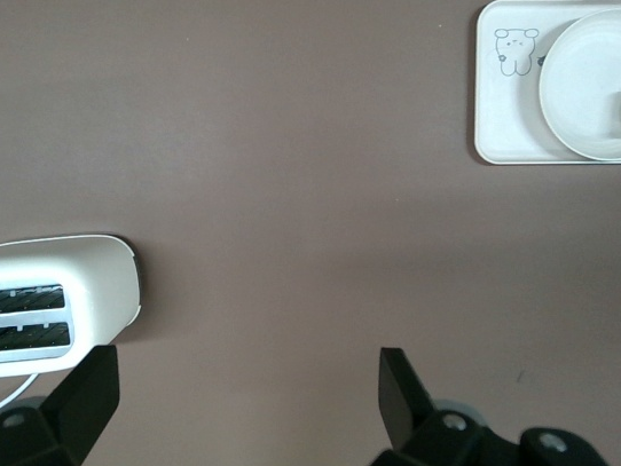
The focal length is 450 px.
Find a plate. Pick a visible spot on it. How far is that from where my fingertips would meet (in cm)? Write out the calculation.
Where the fingertips would meet: pixel (248, 374), depth ≈ 16.4 cm
Plate: pixel (583, 88), depth ≈ 60.5 cm
Ahead = object depth - fingertip depth = 60.5 - 16.4 = 44.1 cm
Right of the fingertips ≈ 43.3 cm
Down from the fingertips ≈ -22.4 cm
Straight-line distance = sqrt(ahead^2 + right^2 + down^2) = sqrt(44.1^2 + 43.3^2 + (-22.4)^2) = 65.7 cm
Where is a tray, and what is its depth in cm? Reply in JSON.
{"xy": [502, 110], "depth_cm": 60.9}
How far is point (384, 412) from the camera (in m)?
0.141
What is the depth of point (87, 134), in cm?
61.5
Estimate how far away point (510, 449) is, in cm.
10.2
